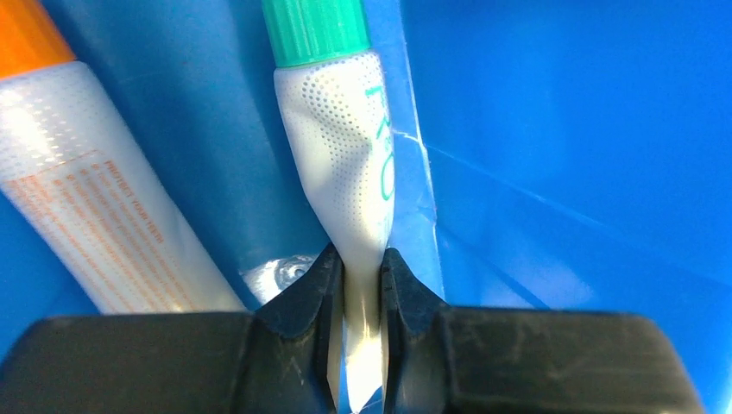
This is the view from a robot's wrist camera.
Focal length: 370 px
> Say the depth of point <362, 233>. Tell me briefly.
That's 11.4 cm.
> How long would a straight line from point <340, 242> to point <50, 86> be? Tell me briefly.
About 8.2 cm apart.
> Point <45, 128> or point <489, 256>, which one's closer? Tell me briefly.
Point <45, 128> is nearer the lens.
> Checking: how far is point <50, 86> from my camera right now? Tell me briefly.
Close to 8.4 cm.
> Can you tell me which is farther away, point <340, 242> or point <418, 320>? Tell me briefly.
Point <340, 242> is farther.
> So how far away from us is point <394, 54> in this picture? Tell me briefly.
Depth: 12.7 cm.
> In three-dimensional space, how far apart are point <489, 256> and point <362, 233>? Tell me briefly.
Approximately 4.4 cm.
